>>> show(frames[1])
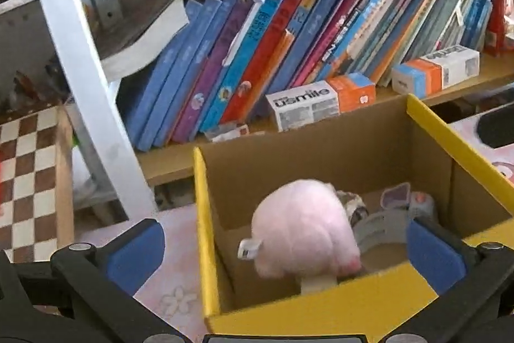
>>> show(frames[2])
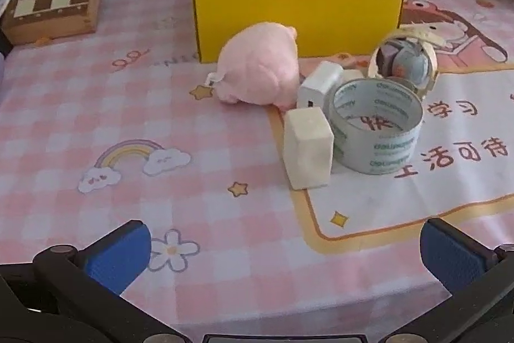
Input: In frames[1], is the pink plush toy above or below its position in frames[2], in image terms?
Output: below
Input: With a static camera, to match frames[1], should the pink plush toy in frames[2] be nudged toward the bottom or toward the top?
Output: toward the bottom
